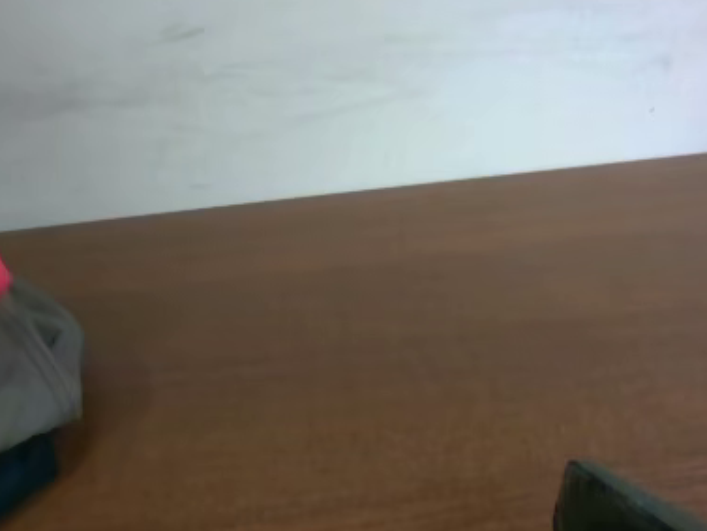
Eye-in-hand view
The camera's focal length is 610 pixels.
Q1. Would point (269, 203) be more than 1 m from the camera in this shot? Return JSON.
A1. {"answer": false}

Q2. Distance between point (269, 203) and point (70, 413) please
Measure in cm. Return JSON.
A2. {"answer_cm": 34.9}

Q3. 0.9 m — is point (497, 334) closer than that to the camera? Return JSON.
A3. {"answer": true}

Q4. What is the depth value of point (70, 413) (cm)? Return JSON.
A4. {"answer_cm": 30.5}

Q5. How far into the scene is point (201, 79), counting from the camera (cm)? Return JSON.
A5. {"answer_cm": 55.4}

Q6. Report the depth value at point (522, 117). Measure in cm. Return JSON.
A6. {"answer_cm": 62.8}

